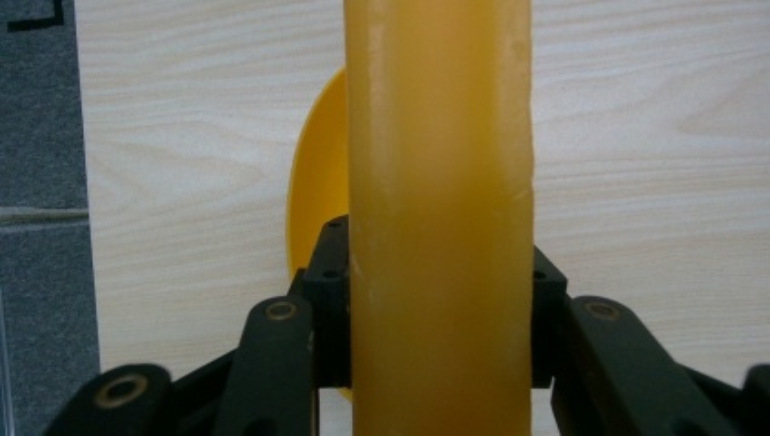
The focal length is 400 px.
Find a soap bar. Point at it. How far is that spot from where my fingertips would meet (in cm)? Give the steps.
Where the fingertips would meet: pixel (418, 244), depth ≈ 11.4 cm
Soap bar: pixel (436, 51), depth ≈ 6.0 cm
Forward = object depth - fingertip depth = 6.0 - 11.4 = -5.4 cm
Right of the fingertips ≈ -0.2 cm
Down from the fingertips ≈ -3.3 cm
Straight-line distance = sqrt(forward^2 + right^2 + down^2) = sqrt((-5.4)^2 + (-0.2)^2 + (-3.3)^2) = 6.3 cm
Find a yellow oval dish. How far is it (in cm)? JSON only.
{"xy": [316, 204], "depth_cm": 14.6}
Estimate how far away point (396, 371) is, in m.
0.067
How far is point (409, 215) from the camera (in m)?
0.063
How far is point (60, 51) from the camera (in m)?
0.920
